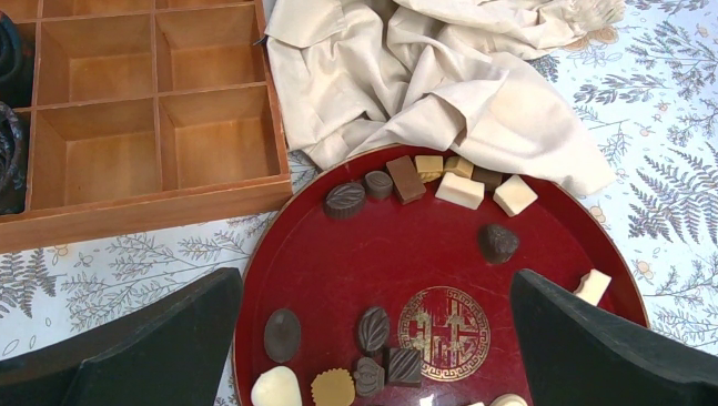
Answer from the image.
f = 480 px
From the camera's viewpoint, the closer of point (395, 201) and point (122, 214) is point (122, 214).
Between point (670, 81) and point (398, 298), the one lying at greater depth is point (670, 81).
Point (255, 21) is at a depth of 419 mm.
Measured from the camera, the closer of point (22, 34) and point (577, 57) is point (22, 34).
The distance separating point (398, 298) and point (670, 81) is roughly 369 mm.
